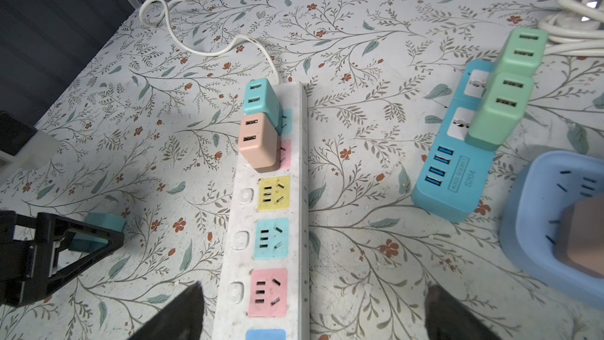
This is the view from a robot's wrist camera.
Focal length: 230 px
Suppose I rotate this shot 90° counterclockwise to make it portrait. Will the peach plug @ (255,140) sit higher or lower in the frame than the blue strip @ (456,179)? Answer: lower
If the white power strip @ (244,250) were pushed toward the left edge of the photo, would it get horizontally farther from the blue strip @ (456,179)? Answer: yes
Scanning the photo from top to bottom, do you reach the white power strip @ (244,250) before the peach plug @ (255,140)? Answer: no
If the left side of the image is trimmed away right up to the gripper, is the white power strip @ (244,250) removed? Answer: yes
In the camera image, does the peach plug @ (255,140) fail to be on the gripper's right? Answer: yes
